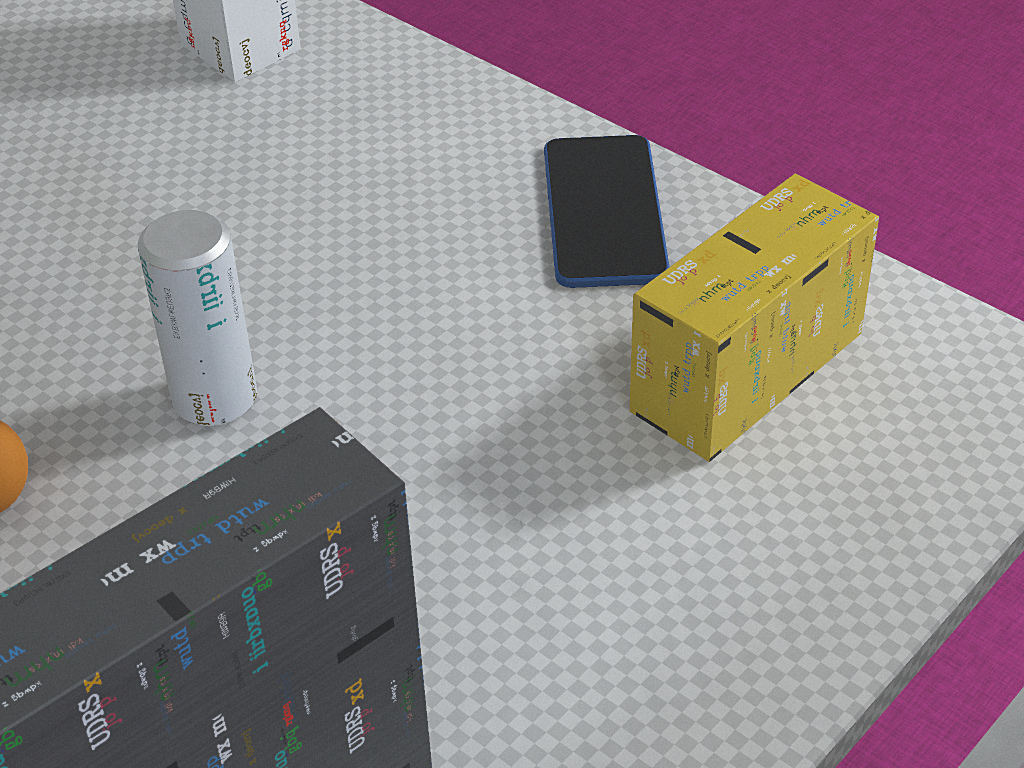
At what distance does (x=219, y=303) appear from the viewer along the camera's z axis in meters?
1.04

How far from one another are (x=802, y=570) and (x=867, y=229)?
215mm

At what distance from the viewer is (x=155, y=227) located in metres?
1.04

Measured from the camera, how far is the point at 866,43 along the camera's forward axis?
3.05 m

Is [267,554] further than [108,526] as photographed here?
No

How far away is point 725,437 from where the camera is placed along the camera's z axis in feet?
3.53

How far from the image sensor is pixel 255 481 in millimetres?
690

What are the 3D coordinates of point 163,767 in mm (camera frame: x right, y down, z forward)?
(-132, 146, 683)

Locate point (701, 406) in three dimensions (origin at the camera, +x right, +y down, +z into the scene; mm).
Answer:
(111, 13, 1052)

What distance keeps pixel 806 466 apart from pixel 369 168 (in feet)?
1.34

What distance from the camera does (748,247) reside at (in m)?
1.07

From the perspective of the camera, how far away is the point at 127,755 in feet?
2.18

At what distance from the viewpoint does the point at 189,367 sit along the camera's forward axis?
3.509ft

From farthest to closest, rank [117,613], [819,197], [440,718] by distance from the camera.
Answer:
[819,197], [440,718], [117,613]

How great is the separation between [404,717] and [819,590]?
0.31 metres

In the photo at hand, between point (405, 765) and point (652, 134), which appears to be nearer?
point (405, 765)

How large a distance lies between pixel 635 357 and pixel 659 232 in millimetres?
172
